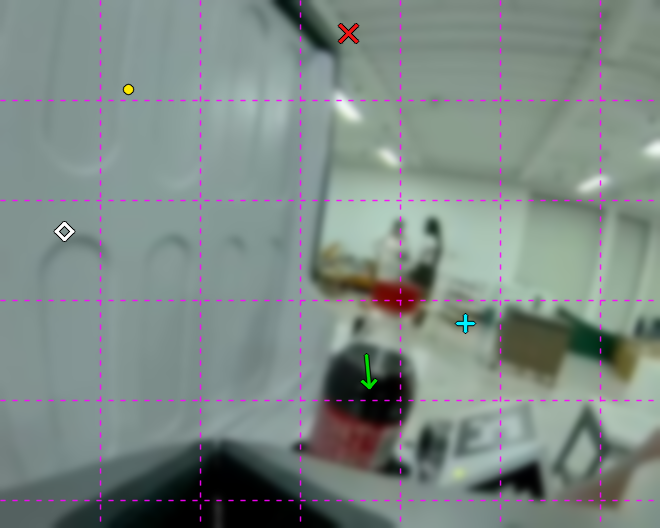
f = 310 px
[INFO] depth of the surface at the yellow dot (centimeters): 12.0
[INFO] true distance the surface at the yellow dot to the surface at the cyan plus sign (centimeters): 570.6
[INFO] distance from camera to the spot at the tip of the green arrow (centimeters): 19.4
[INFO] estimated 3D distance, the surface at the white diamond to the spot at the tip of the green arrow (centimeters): 19.2
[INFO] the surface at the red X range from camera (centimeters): 235.8
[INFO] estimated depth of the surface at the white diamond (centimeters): 10.2
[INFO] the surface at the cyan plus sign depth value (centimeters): 522.9
